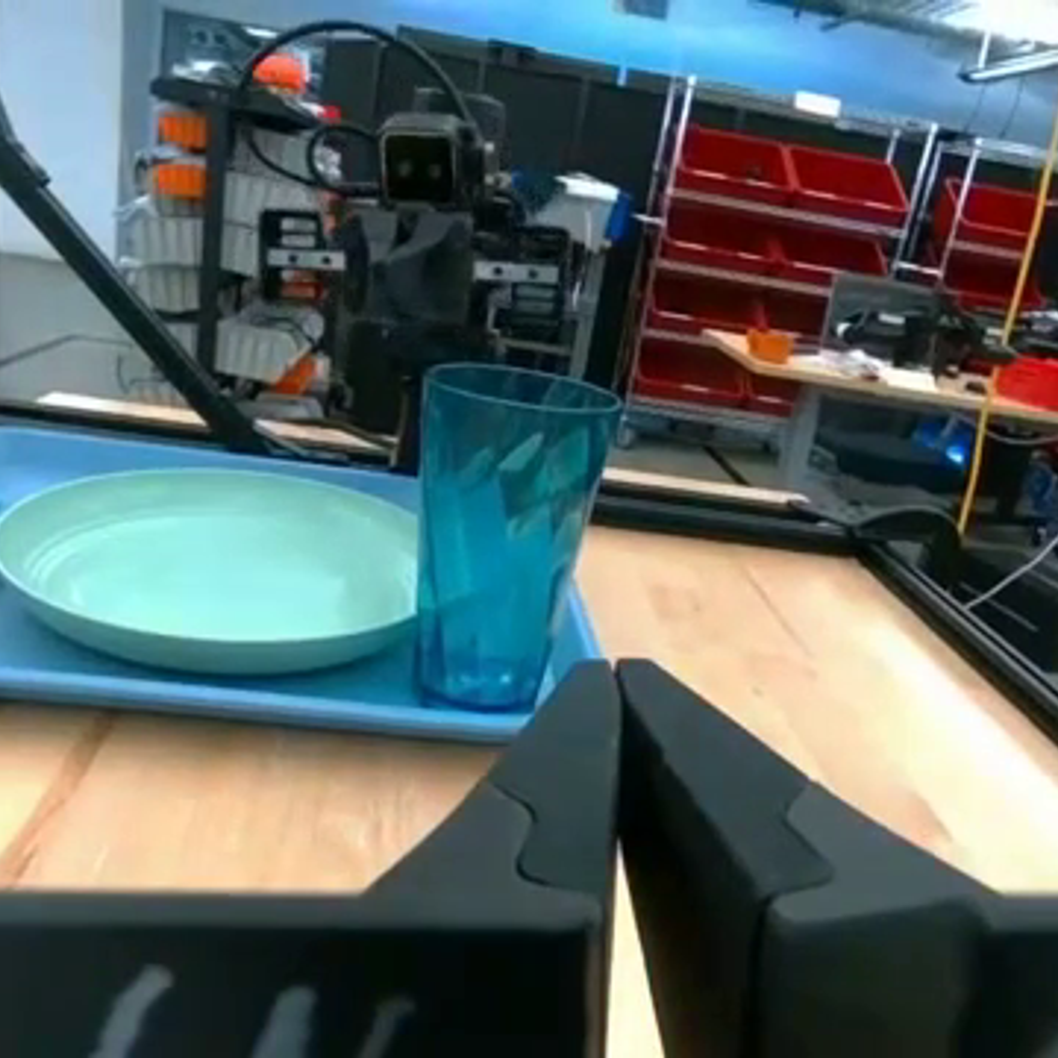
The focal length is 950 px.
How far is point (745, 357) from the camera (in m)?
2.454
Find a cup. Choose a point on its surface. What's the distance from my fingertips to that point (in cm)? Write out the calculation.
Where the fingertips would meet: pixel (606, 696), depth ≈ 10.9 cm
Cup: pixel (515, 424), depth ≈ 38.2 cm
Forward = object depth - fingertip depth = 38.2 - 10.9 = 27.3 cm
Right of the fingertips ≈ -1.0 cm
Down from the fingertips ≈ -6.3 cm
Distance = √(forward² + right² + down²) = √(27.3² + (-1.0)² + (-6.3)²) = 28.0 cm
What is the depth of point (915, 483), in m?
3.178
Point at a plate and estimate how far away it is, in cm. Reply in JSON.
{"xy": [201, 571], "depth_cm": 54.2}
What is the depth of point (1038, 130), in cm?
453.3
